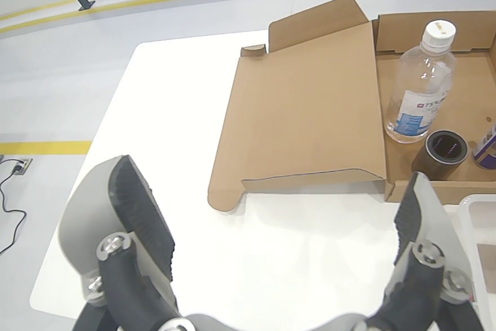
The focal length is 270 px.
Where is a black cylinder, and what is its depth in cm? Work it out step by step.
Location: (443, 152)
Edge pixels: (423, 145), (457, 166)
Span in pixels = sqrt((457 - 423)^2 + (166 - 145)^2) = 40 px
True span ≈ 4.6 cm
Distance from the camera = focal length * true span / span in pixels = 270 * 4.6 / 40 = 31.1 cm
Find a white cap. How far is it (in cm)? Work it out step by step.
Location: (438, 36)
Edge pixels: (433, 52), (443, 20)
Span in pixels = sqrt((443 - 433)^2 + (52 - 20)^2) = 34 px
True span ≈ 3.4 cm
Distance from the camera = focal length * true span / span in pixels = 270 * 3.4 / 34 = 27.0 cm
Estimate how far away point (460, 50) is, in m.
0.474
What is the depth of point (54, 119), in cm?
179.9
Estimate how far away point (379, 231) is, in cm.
36.7
